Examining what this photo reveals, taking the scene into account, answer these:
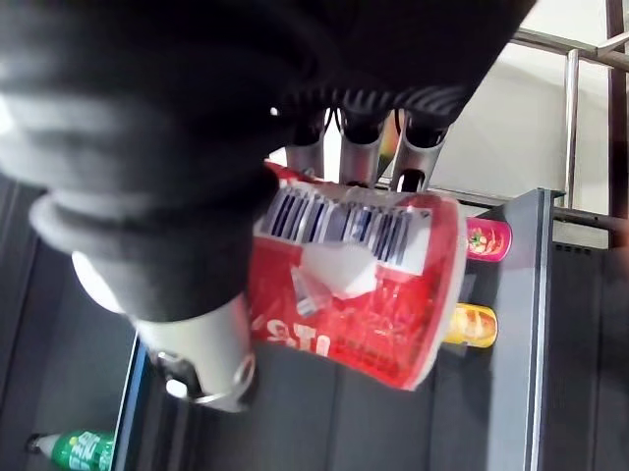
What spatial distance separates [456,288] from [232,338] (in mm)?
64

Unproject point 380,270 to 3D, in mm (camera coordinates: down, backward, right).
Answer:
(7, -88, 22)

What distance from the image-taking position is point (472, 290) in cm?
51.0

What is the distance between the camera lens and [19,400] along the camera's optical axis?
563 millimetres

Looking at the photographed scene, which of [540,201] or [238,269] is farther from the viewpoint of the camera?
[540,201]

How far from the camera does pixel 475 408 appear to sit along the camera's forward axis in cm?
46.8

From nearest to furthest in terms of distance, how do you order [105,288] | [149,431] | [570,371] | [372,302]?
1. [105,288]
2. [372,302]
3. [149,431]
4. [570,371]

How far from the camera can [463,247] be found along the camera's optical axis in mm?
88

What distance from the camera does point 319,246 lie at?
0.306 feet

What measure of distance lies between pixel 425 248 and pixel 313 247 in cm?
3.3

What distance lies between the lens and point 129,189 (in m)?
0.047

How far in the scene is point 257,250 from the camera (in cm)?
9.6

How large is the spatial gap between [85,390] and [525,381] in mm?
742

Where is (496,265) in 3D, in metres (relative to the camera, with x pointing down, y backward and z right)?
(0.029, -0.454, 0.291)

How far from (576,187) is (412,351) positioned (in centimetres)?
90.1

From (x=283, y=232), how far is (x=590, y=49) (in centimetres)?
109.1

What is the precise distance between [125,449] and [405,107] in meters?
0.380

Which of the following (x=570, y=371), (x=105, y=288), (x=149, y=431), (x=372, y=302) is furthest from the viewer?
(x=570, y=371)

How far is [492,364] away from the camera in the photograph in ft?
1.441

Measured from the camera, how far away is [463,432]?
0.491 meters

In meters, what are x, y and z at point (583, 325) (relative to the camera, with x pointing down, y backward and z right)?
(0.155, -0.576, 0.543)
